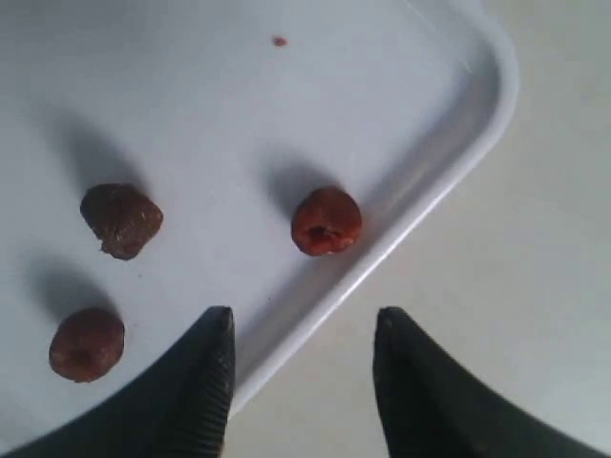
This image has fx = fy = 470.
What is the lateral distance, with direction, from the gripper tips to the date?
Right by 0.8cm
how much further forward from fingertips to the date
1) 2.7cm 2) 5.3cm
2
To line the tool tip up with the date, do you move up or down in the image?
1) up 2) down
1
